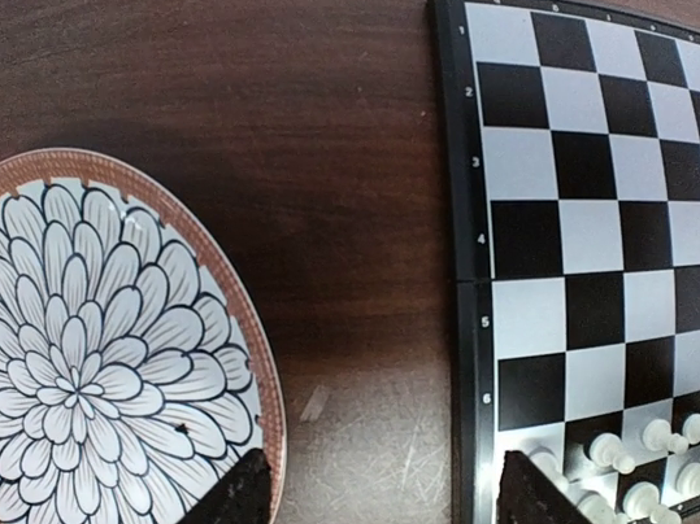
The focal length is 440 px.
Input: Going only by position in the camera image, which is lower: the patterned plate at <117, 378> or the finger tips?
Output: The finger tips
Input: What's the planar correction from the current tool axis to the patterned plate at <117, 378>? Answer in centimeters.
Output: 12 cm left, 3 cm down
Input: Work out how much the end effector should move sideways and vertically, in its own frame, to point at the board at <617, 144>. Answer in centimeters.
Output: 11 cm right, 6 cm up
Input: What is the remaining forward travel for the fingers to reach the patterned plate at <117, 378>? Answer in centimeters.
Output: About 6 cm
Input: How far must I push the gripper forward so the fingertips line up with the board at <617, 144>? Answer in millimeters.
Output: About 123 mm
